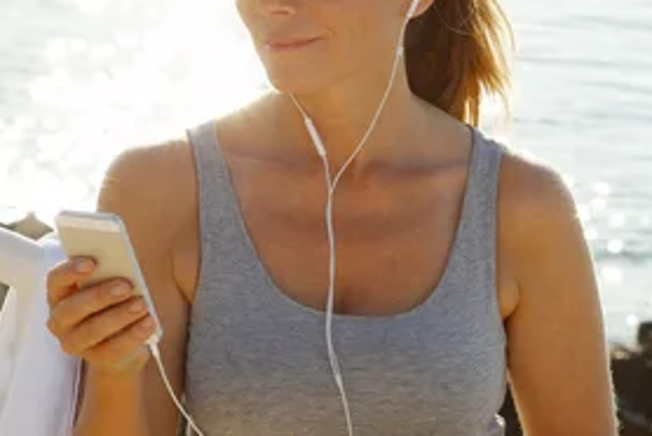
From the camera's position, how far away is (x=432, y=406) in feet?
9.39

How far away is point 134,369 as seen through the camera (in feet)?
8.59

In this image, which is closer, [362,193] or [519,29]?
[362,193]

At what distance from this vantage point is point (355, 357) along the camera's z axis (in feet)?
9.30

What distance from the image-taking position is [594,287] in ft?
9.81

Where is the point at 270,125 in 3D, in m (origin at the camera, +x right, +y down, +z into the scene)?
(-0.07, -0.11, 3.00)

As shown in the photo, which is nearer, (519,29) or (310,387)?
(310,387)

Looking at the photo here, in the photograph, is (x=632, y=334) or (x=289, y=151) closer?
(x=289, y=151)

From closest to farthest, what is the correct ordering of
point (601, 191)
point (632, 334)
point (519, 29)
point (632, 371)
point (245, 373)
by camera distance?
point (245, 373)
point (632, 371)
point (632, 334)
point (601, 191)
point (519, 29)

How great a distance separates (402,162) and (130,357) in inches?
23.4

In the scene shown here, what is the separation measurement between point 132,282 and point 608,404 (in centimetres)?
79

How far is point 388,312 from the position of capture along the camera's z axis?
2.91 metres

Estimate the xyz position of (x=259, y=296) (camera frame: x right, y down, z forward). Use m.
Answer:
(-0.08, 0.09, 2.86)

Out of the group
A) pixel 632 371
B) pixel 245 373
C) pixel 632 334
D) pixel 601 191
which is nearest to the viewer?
pixel 245 373

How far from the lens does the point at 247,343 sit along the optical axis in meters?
2.83

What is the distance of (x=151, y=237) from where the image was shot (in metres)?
2.85

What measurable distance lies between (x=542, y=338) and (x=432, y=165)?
0.83ft

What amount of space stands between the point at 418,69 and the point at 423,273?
34 centimetres

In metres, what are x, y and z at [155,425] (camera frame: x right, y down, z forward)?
(-0.19, 0.23, 2.81)

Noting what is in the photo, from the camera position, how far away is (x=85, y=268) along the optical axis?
2447 mm

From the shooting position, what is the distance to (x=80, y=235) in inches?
95.6

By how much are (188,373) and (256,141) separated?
0.31 m

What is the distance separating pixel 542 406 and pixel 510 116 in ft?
1.39
